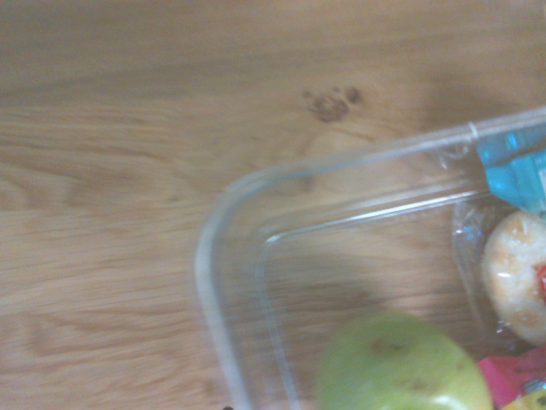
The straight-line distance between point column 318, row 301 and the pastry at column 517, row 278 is 102 mm.
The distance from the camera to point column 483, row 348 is 285 mm.
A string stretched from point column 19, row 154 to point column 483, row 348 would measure 267 mm.
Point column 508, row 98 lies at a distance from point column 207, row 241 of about 182 mm.
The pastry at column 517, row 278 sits 267 mm from the camera.
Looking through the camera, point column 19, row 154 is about 268 mm away.
